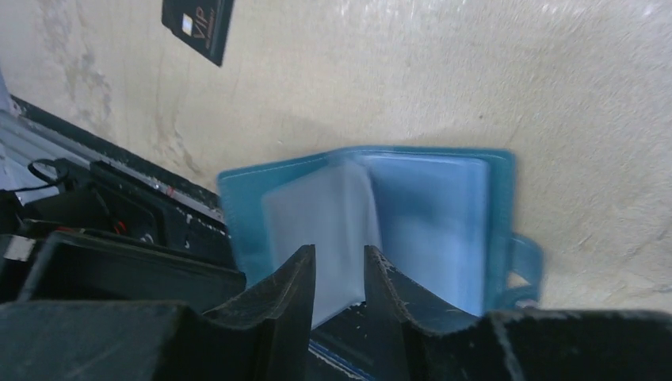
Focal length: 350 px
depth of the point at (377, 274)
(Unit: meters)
Roughly 0.106 meters.
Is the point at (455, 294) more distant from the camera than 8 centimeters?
yes
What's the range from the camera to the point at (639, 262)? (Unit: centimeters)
Its depth is about 14.4 centimeters.
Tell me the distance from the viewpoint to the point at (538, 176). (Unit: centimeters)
The depth is 15.3 centimeters.
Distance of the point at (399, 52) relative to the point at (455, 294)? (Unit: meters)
Roughly 0.129 meters.
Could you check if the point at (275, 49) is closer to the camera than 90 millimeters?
no
